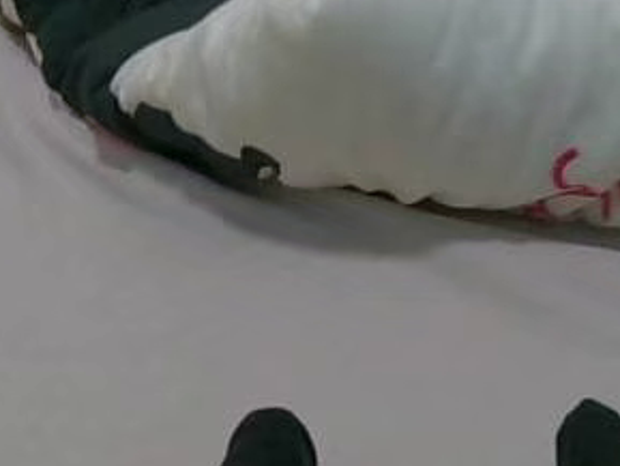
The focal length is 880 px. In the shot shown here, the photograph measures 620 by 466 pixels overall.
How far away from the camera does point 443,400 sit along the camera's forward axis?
246mm

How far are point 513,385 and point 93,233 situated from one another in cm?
16.3

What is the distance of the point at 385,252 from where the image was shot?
299mm

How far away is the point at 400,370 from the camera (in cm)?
25.7

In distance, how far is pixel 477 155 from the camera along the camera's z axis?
0.276 metres

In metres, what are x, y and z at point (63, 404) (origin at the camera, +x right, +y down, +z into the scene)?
(-0.073, 0.051, 0.260)

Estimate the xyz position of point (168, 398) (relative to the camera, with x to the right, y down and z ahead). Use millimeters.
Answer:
(-41, 49, 256)

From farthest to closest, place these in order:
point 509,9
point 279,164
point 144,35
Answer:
point 144,35, point 279,164, point 509,9

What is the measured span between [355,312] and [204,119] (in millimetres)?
87

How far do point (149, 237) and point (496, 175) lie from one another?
12.5cm

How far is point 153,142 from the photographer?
0.357 m

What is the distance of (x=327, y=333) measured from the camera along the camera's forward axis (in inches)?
10.67

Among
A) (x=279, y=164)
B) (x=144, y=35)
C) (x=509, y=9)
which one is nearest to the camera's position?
(x=509, y=9)

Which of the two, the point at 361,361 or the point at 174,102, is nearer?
the point at 361,361

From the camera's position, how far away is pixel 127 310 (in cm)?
28.9

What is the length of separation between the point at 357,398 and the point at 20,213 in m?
0.162

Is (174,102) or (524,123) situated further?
(174,102)

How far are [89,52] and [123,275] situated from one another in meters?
0.113

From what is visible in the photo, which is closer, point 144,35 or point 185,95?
point 185,95

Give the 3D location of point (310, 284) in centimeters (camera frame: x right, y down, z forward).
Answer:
(0.0, 1.7, 29.0)

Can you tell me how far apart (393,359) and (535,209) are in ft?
0.251

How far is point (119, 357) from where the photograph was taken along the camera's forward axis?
0.894 feet

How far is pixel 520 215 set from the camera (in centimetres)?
30.6
